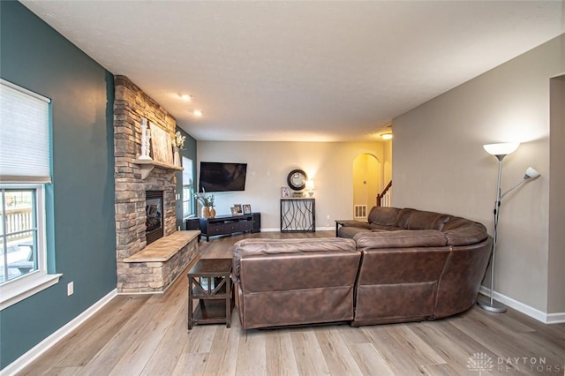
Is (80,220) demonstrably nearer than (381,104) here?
Yes

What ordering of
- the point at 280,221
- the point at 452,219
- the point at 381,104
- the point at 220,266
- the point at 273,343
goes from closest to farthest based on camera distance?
the point at 273,343 < the point at 220,266 < the point at 452,219 < the point at 381,104 < the point at 280,221

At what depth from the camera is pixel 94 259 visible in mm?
2770

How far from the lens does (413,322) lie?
2.52m

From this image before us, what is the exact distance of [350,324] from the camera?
2430 mm

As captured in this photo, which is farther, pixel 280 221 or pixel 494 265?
pixel 280 221

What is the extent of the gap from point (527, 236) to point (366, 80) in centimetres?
245

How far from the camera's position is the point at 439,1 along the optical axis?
1873mm

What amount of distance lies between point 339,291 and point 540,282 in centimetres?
204

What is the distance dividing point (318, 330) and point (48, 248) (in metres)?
2.47

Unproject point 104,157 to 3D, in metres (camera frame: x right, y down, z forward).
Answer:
(-2.05, -0.35, 2.98)

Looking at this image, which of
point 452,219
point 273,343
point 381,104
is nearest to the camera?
point 273,343

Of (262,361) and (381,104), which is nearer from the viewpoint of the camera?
(262,361)

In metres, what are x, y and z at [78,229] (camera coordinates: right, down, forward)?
(-1.99, 0.40, 2.52)

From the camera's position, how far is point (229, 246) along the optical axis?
577 cm

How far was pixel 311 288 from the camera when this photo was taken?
2.26 metres

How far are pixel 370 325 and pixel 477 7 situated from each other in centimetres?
279

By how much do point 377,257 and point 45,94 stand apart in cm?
310

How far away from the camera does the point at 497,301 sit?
9.68ft

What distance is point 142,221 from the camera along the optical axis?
3543mm

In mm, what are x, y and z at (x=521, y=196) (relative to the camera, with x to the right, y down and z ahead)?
(2514, 88, 2721)

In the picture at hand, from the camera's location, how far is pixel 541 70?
8.33 ft

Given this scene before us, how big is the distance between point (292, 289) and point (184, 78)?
2737 mm
